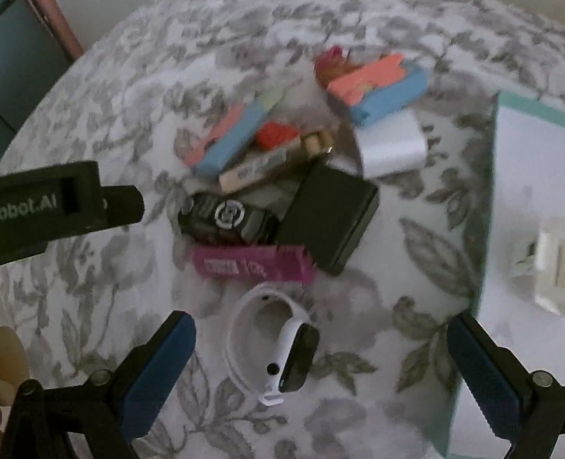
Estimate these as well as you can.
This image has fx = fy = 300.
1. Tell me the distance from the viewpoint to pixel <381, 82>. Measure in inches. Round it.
7
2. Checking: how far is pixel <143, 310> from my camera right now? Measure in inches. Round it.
8
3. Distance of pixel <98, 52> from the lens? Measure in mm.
499
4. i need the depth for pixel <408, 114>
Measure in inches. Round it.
7
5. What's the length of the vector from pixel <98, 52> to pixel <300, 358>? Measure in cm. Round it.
72
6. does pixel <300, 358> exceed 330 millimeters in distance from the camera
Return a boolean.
false
